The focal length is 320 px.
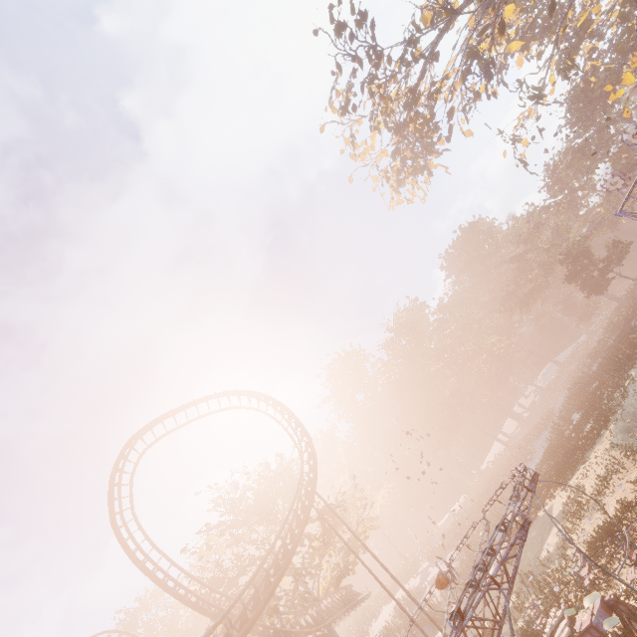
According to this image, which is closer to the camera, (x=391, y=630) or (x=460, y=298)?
(x=391, y=630)

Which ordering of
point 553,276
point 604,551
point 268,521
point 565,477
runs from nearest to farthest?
1. point 604,551
2. point 565,477
3. point 268,521
4. point 553,276

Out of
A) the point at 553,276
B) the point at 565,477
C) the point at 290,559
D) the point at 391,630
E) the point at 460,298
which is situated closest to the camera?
the point at 290,559

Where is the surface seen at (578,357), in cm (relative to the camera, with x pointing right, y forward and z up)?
(4658, 5700, -704)

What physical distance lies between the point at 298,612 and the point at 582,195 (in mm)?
74390

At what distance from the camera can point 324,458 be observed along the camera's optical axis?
60.8 metres

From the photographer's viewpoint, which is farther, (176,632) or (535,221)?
(176,632)

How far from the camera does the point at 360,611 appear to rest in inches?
2314

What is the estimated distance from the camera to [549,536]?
1812cm

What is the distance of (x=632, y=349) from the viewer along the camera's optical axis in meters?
22.6

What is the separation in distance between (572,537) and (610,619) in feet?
35.3

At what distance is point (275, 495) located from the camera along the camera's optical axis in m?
27.1

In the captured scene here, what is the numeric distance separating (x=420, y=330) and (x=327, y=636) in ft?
193

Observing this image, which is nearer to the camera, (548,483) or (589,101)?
(548,483)

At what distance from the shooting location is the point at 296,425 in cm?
2402

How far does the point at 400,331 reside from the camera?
72.5 metres

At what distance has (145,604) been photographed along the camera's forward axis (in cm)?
5938

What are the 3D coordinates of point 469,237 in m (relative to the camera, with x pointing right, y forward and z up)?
(26.84, 56.69, 14.44)

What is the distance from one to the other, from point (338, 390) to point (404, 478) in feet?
77.2

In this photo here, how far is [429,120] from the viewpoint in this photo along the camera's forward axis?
23.4m

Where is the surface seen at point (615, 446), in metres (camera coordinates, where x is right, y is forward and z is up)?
(14.59, 15.64, -6.28)

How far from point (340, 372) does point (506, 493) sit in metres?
41.5

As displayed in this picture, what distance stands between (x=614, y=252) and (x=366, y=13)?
3601cm
